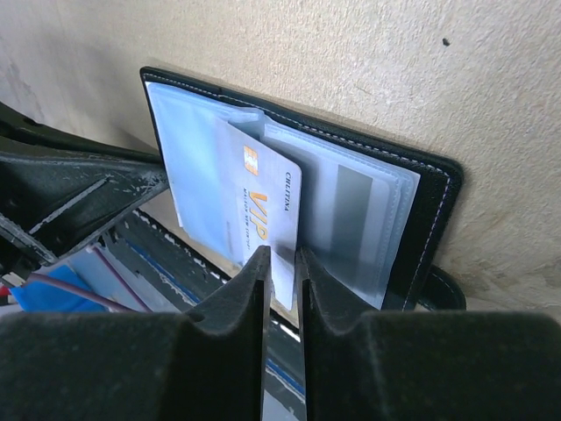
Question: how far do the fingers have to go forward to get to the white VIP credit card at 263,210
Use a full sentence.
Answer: In the gripper's forward direction, the gap from the tips to the white VIP credit card at 263,210 measures 2 centimetres.

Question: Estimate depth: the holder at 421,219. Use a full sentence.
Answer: From the viewpoint of this photo, the holder at 421,219 is 11 centimetres away.

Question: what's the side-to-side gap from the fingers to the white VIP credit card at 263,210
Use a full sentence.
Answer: Lining my fingers up with the white VIP credit card at 263,210 takes a sideways move of 1 centimetre left.

